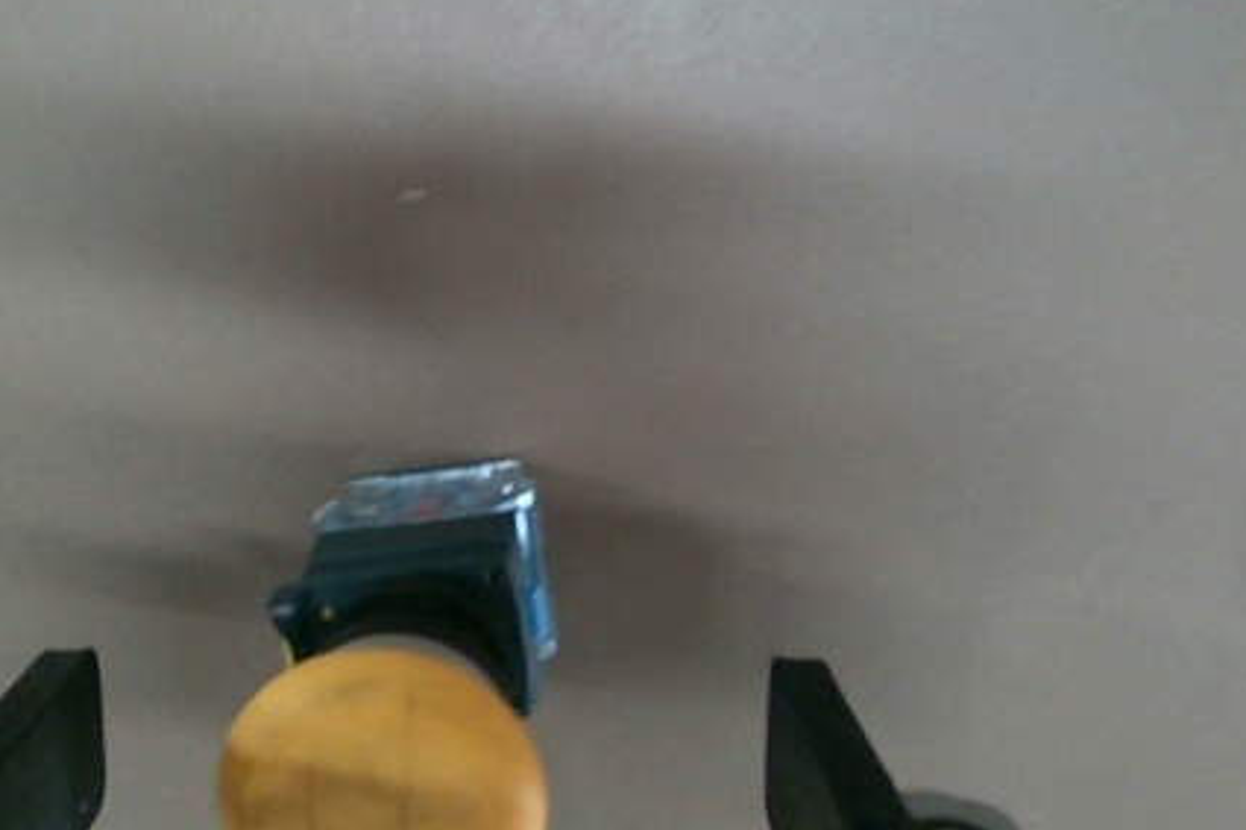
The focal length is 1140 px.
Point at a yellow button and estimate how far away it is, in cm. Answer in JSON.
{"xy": [379, 769], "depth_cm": 12.6}
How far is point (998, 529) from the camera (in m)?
0.204
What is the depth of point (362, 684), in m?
0.127
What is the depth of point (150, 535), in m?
0.207
